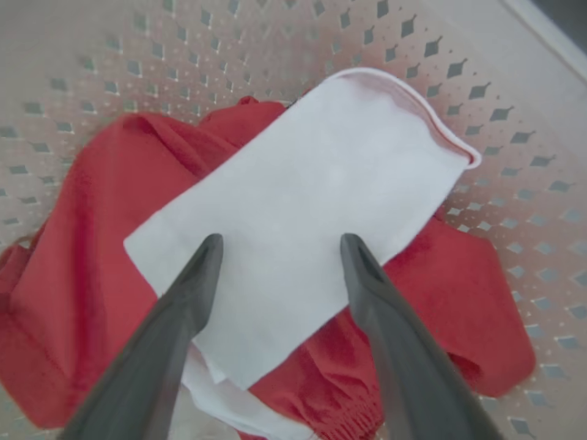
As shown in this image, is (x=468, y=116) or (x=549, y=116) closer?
(x=549, y=116)

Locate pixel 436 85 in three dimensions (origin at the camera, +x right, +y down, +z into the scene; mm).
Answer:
(64, -60, 134)

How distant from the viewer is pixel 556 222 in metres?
0.127

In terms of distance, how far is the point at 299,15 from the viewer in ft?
0.457

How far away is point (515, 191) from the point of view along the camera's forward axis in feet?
0.455

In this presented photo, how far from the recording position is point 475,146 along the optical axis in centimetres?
14.1

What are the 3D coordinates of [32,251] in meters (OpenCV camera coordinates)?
(-0.132, 0.016, 0.140)

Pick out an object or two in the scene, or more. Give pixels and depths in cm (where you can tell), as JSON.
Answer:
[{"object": "perforated basket wall", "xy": [531, 201], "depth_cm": 13.4}, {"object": "white panel", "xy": [304, 201]}]

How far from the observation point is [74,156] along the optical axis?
5.10 inches

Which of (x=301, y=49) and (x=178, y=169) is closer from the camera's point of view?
(x=178, y=169)

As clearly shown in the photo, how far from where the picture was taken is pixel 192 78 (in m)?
0.150

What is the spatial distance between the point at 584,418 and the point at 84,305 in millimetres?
197

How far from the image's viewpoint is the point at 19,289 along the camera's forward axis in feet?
0.417

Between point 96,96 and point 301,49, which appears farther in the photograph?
point 301,49

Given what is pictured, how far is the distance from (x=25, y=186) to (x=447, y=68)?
0.186m

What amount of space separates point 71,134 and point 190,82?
2.45 inches

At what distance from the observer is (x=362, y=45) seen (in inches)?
5.56
